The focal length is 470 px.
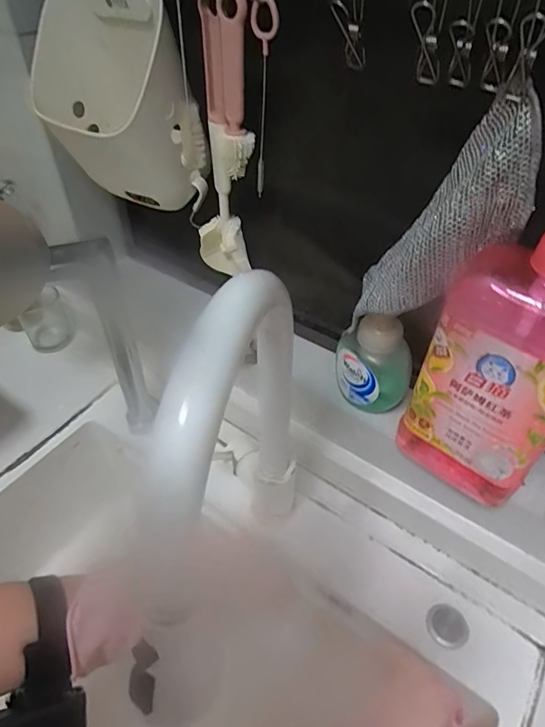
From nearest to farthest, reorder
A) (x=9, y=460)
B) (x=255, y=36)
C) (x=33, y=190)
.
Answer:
(x=255, y=36), (x=9, y=460), (x=33, y=190)

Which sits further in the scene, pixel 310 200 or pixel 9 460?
pixel 9 460

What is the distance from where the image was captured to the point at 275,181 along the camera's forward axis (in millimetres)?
478

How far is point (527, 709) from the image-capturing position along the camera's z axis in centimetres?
42.0

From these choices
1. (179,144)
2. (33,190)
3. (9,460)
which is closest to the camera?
(179,144)

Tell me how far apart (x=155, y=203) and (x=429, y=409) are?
1.150ft

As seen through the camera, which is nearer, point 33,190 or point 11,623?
point 11,623

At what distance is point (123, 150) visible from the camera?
444 millimetres

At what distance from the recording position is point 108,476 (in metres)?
0.628

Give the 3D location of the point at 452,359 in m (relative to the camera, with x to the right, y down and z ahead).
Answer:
(0.140, -0.003, 0.363)

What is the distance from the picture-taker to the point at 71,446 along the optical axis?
2.082 ft

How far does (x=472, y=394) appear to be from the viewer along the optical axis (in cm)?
36.6

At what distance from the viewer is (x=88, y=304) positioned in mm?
805

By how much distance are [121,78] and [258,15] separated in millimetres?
232

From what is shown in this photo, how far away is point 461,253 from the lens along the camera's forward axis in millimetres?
353

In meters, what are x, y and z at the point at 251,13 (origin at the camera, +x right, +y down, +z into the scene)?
(-0.015, -0.260, 0.347)

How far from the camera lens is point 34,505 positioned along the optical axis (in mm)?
589

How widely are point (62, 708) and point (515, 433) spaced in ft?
1.311

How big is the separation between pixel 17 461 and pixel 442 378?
1.716ft

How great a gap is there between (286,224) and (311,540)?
1.269 feet

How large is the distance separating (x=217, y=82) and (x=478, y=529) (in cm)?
49.4

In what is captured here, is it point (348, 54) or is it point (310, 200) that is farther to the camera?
point (310, 200)

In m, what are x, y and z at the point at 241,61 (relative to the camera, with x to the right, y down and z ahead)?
(-0.024, -0.241, 0.373)
